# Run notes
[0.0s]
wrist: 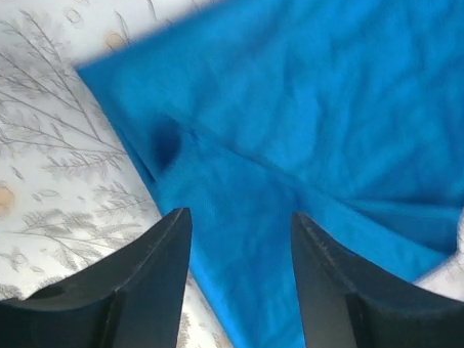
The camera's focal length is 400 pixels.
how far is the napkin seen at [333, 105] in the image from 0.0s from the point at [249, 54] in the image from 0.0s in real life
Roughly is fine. around 3 in
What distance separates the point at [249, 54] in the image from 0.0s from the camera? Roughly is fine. around 9 in
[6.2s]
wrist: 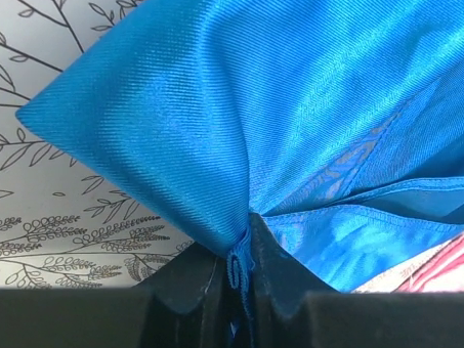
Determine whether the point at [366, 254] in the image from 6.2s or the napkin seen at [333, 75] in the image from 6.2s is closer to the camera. the napkin seen at [333, 75] in the image from 6.2s
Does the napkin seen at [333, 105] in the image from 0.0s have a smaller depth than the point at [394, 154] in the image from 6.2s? no
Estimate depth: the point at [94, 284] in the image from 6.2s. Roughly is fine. around 6 in
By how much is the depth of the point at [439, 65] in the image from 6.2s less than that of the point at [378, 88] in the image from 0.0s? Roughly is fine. 5 in
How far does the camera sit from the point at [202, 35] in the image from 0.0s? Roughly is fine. around 9 in
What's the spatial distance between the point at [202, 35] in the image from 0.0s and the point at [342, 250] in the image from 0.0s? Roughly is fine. around 6 in
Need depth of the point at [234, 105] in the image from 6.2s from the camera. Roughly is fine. around 4 in
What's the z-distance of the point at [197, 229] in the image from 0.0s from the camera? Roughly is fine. around 10 in
